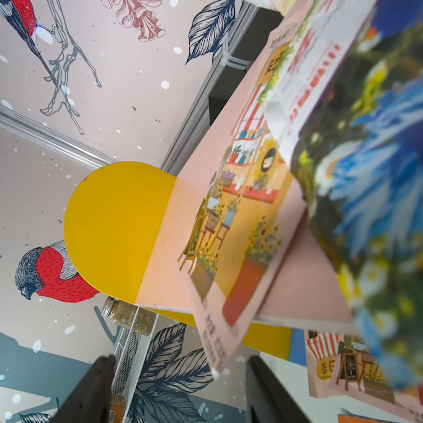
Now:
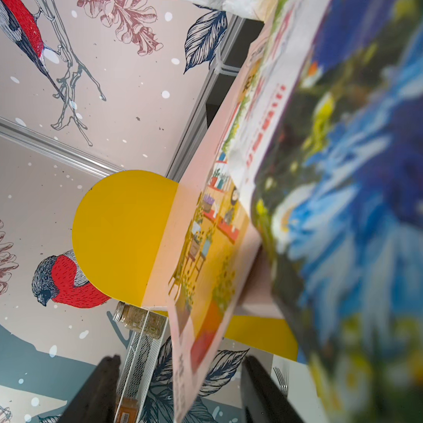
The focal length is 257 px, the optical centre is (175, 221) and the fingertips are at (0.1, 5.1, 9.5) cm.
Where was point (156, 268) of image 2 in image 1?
[152, 263]
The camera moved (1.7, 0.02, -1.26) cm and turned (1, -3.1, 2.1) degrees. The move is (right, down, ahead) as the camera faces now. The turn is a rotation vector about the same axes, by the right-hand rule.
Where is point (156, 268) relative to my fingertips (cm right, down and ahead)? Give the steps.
In image 1: (152, 263)
Lens distortion: small
Without the rotation = (152, 263) rotated by (-1, 3.1, -2.1) degrees = (168, 268)
Parallax in x = 168 - 156 = 12 px
Pixels from centre = 168 - 175 = -7 px
Depth = (focal length * move right - pixels from centre * move ahead) / parallax = (257 * 1.7 - (-7) * (-1.26)) / 12 = (436.9 - 8.82) / 12 = 428.08 / 12 = 35.7 cm
Right of the camera ≈ -2.7 cm
Down from the camera ≈ 6.1 cm
Offset = (right, down, depth) - fingertips = (-2.7, 6.1, 35.7) - (0.1, 5.1, 9.5) = (-2.8, 1.0, 26.2) cm
Between the fingers? no
